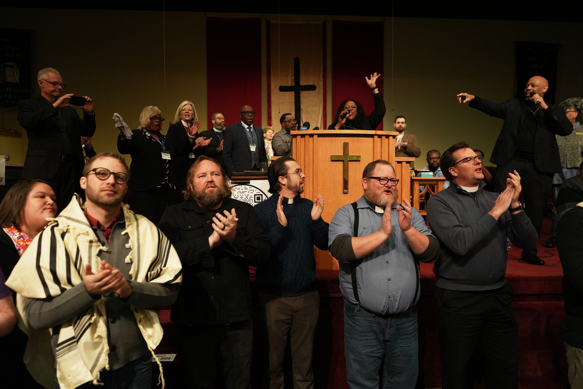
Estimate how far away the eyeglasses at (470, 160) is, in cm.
243.8
